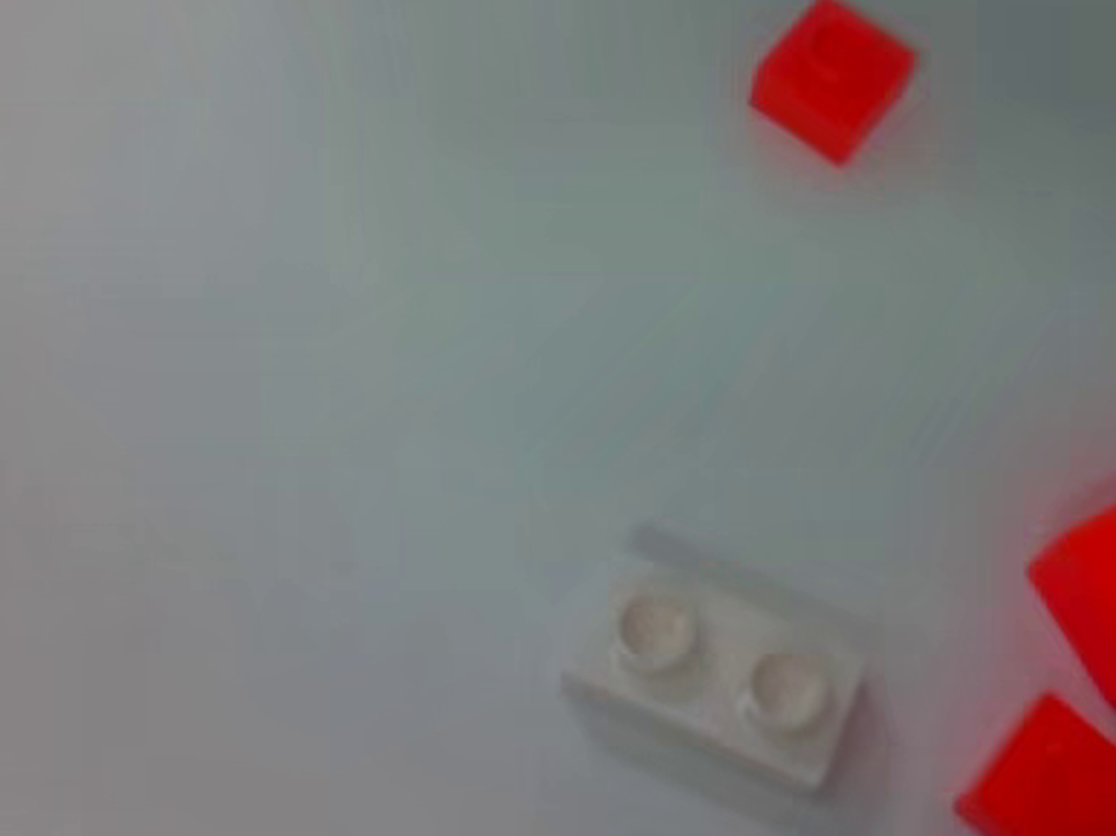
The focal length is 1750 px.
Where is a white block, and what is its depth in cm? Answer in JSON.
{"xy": [747, 684], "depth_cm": 19.6}
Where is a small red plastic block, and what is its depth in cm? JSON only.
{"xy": [1056, 802], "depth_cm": 19.3}
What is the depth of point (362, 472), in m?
0.209
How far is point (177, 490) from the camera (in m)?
0.206
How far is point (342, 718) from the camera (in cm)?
19.7
